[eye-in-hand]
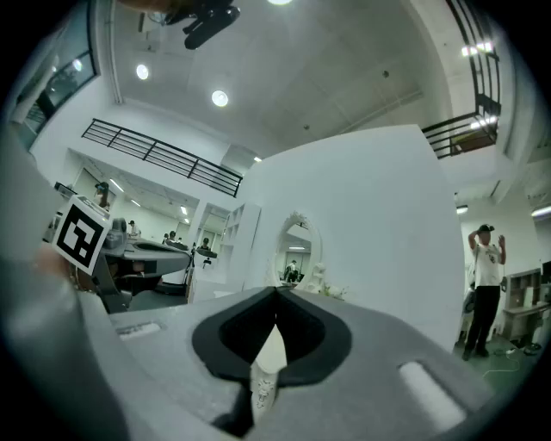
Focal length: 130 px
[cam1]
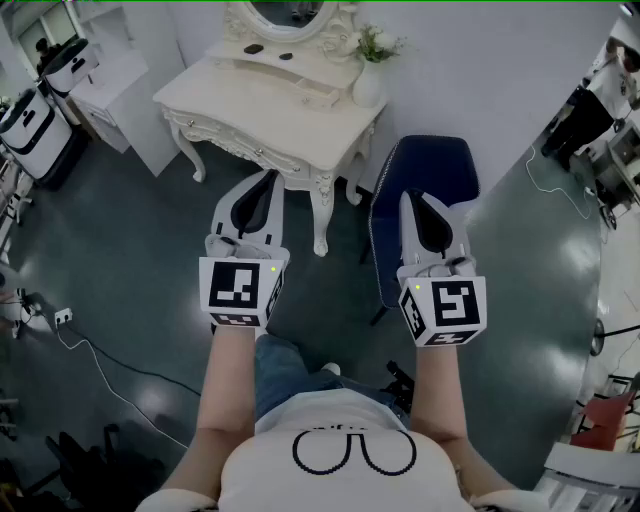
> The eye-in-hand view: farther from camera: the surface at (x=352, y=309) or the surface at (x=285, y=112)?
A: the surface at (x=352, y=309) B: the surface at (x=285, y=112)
B
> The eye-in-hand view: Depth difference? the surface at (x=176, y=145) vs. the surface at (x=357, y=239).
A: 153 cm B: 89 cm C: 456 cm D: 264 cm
D
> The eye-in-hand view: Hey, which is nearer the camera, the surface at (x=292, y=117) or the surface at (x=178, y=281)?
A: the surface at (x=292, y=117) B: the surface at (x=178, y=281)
B
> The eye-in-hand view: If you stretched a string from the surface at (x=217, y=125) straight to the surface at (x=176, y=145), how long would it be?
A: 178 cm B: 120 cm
A
